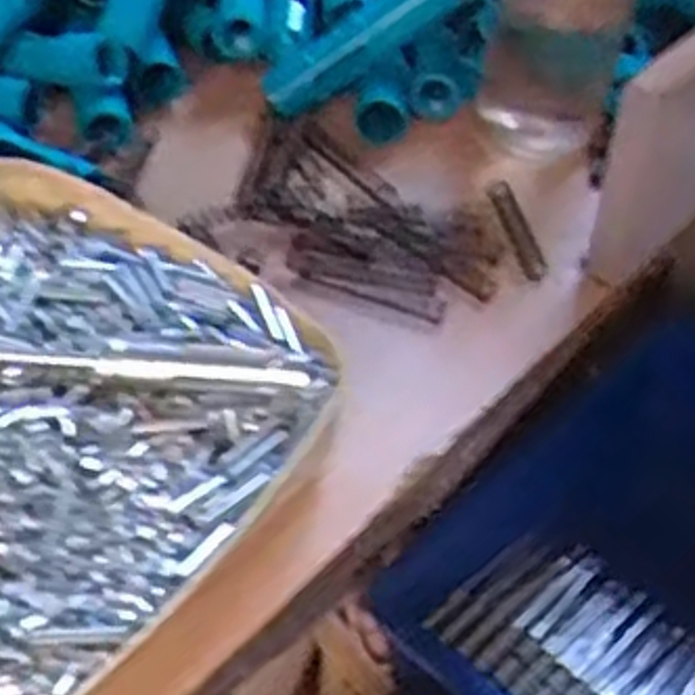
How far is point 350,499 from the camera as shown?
1.517 ft

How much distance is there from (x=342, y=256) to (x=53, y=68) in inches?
7.93

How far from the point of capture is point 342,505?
0.461m

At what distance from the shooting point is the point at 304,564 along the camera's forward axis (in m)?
0.443

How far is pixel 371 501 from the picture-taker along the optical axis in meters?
0.465

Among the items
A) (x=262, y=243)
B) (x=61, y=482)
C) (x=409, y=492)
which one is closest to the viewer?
(x=61, y=482)

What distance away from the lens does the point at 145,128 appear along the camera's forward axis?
0.667 metres

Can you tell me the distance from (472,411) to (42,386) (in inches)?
7.04

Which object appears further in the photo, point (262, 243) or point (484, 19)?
point (484, 19)

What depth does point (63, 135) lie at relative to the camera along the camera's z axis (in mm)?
677

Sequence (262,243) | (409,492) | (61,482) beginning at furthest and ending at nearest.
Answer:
(262,243) → (409,492) → (61,482)

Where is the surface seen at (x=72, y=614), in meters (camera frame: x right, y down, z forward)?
(-0.084, 0.082, 0.363)

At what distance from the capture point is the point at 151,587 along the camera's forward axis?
0.376 m

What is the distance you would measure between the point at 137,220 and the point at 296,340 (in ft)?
0.339

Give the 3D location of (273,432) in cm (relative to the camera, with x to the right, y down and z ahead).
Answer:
(-2.7, 3.1, 43.3)

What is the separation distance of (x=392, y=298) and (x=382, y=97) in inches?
5.85

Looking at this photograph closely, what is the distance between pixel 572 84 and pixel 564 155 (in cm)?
4.0

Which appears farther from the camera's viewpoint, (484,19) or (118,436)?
(484,19)

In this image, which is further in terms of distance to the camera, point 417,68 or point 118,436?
point 417,68

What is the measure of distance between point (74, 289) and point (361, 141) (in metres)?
0.226

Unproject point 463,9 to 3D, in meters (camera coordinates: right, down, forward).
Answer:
(0.070, -0.204, 0.698)

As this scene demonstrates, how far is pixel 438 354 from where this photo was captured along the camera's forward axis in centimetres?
52.7

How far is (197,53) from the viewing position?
2.329 feet
